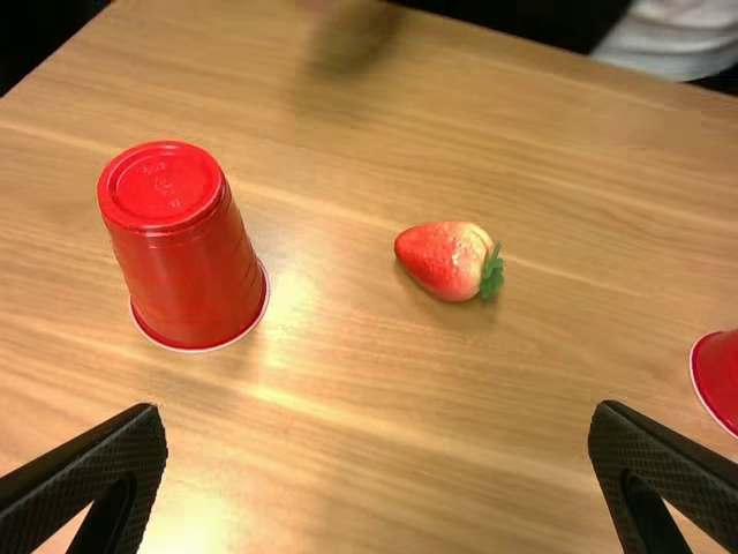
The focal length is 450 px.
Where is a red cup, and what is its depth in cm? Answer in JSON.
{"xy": [193, 271], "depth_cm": 24.7}
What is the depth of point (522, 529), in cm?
27.0
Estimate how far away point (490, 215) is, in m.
0.401
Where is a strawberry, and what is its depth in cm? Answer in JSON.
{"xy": [450, 256], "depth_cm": 31.5}
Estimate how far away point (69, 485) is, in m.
0.062
